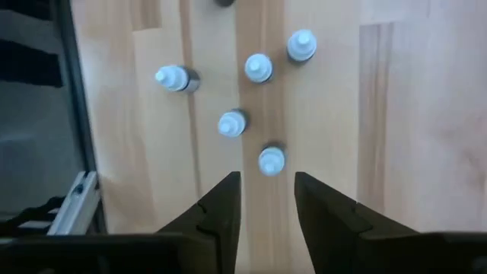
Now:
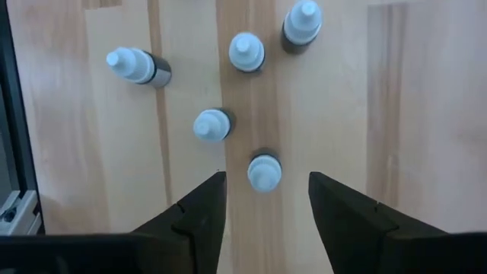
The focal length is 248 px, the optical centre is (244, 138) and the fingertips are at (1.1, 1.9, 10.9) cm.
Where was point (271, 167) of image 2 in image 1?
[276, 157]
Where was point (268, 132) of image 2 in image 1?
[276, 128]
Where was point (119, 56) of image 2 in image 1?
[164, 74]
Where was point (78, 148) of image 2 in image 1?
[128, 139]
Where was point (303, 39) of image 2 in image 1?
[302, 57]
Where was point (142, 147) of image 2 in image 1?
[177, 139]
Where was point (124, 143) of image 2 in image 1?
[163, 136]
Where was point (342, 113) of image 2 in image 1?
[337, 114]
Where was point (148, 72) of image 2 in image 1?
[184, 83]
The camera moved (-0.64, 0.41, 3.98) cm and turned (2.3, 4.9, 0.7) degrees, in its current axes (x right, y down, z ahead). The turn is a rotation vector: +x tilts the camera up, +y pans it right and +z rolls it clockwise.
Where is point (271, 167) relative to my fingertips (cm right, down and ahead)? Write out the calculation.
Same point in image 1: (276, 157)
Lens distortion: small
Without the rotation = (276, 157) rotated by (-2.3, -4.9, -0.7) degrees = (255, 167)
Parallax in x = 255 - 271 = -16 px
Pixels from centre = 255 - 244 = 11 px
Depth = (focal length * move right - pixels from centre * move ahead) / parallax = (248 * (-0.64) - 11 * 3.98) / (-16) = (-158.72 - 43.78) / (-16) = -202.5 / (-16) = 12.7 cm
Right of the camera = (x - centre x) * depth / focal length = (271 - 244) * 12.7 / 248 = 1.4 cm
Down from the camera = (y - centre y) * depth / focal length = (167 - 138) * 12.7 / 248 = 1.5 cm
From the fingertips = (right, down, depth) - fingertips = (1.4, 1.5, 12.7) - (1.1, 1.9, 10.9) = (0.3, -0.4, 1.8) cm
Is that point where the fingertips would close? no
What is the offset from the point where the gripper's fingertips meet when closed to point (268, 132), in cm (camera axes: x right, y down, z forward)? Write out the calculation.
Same point in image 1: (276, 128)
Lens distortion: small
Without the rotation = (276, 128) rotated by (-2.3, -4.9, -0.7) degrees = (255, 138)
Parallax in x = 255 - 268 = -13 px
Pixels from centre = 255 - 244 = 11 px
Depth = (focal length * move right - pixels from centre * move ahead) / parallax = (248 * (-0.64) - 11 * 3.98) / (-13) = (-158.72 - 43.78) / (-13) = -202.5 / (-13) = 15.6 cm
Right of the camera = (x - centre x) * depth / focal length = (268 - 244) * 15.6 / 248 = 1.5 cm
Down from the camera = (y - centre y) * depth / focal length = (132 - 138) * 15.6 / 248 = -0.4 cm
From the fingertips = (right, down, depth) - fingertips = (1.5, -0.4, 15.6) - (1.1, 1.9, 10.9) = (0.4, -2.3, 4.7) cm
Is that point where the fingertips would close? no
